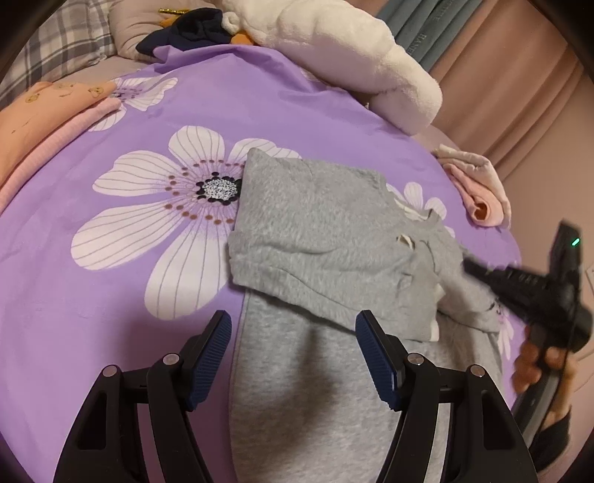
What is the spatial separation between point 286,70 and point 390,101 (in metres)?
0.213

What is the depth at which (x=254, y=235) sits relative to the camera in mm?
163

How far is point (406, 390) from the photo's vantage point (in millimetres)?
64

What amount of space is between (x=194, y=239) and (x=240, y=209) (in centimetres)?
4.3

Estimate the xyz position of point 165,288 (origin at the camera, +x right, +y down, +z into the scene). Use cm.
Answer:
(-8.7, 2.2, 13.4)

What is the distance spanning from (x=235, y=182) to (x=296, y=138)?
0.156 metres

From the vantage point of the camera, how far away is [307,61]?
32.9cm

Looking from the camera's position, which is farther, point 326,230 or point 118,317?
point 326,230

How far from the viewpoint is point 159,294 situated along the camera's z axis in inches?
5.11

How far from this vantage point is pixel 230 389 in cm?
11.6

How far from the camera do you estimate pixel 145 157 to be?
0.183 m

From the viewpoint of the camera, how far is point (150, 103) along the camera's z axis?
22.1 centimetres

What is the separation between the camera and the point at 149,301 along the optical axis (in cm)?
12.4

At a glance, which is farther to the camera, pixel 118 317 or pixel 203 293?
pixel 203 293

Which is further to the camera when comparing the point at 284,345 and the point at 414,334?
the point at 414,334

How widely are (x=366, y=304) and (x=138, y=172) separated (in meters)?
0.244

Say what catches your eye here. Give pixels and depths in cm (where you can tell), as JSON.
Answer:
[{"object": "small grey sweatshirt", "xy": [327, 238], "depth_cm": 18.8}, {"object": "purple flowered bedspread", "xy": [111, 290], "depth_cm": 11.4}, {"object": "folded pink garment", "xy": [479, 190], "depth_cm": 43.1}, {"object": "white plush pillow", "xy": [353, 48]}]

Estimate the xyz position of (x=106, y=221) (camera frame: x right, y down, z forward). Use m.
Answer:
(-0.150, -0.027, 0.134)
